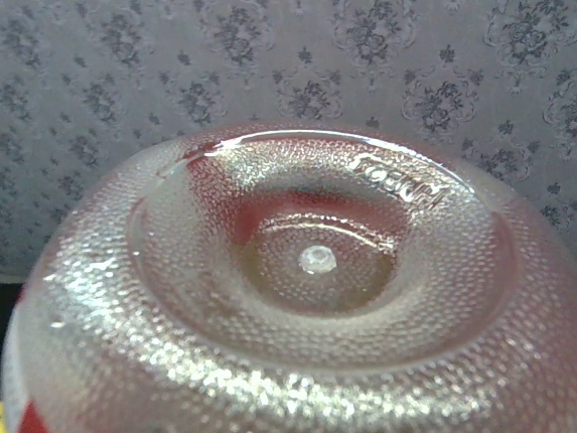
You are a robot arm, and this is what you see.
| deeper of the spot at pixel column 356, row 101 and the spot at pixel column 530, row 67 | The spot at pixel column 356, row 101 |
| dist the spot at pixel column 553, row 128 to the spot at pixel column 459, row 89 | 8.9cm |
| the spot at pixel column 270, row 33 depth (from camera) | 33.3cm |
